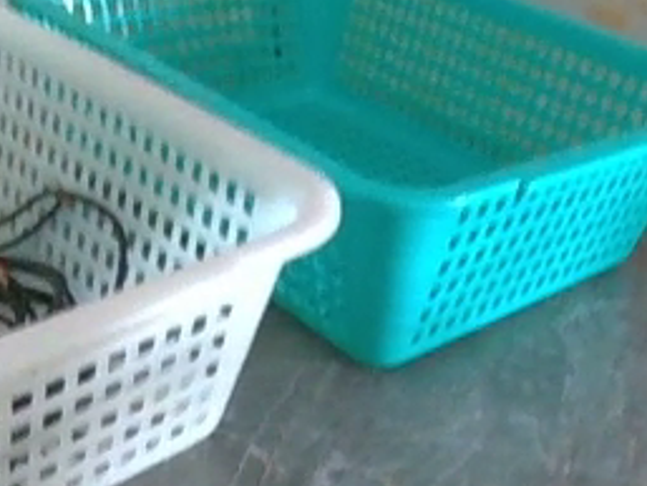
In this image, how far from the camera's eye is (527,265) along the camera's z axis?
0.448 meters

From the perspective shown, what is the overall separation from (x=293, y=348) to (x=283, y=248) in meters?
0.143

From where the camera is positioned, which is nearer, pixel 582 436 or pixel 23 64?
pixel 582 436

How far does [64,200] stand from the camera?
1.465 ft

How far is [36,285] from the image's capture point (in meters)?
0.451

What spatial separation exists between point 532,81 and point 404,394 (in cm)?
24.5

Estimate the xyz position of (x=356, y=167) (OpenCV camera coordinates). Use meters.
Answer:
(0.021, -0.045, 0.615)

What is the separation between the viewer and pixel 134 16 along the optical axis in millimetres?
627

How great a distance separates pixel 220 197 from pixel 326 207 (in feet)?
0.195

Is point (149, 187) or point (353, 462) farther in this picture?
point (149, 187)

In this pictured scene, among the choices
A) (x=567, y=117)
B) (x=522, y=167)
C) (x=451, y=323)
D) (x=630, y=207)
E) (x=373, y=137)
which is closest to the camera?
(x=522, y=167)

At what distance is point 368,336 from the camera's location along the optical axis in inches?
16.50

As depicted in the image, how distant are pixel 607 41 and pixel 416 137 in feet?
0.494

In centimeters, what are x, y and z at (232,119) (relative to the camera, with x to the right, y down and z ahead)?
(-3.4, -4.8, 40.3)

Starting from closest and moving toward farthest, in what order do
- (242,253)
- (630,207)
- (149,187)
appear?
(242,253), (149,187), (630,207)

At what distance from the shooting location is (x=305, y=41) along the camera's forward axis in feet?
2.321

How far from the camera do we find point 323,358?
0.439 m

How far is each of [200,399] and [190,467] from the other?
0.036 meters

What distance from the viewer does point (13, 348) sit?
25.8 centimetres

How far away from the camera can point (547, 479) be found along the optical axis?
0.377 m

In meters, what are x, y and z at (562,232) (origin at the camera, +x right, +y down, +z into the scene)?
(0.111, -0.005, 0.451)

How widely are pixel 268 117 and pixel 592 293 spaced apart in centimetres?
26.7

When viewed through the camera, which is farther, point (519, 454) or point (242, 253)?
point (519, 454)
